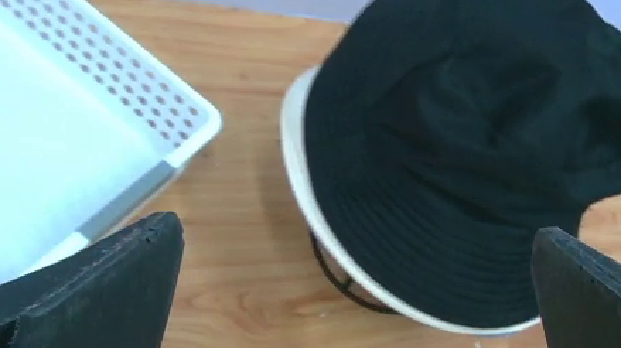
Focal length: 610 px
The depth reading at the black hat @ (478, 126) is 33.3 cm.
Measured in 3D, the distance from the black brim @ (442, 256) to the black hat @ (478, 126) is 8.8 cm.
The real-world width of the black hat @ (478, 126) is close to 22.5 cm.
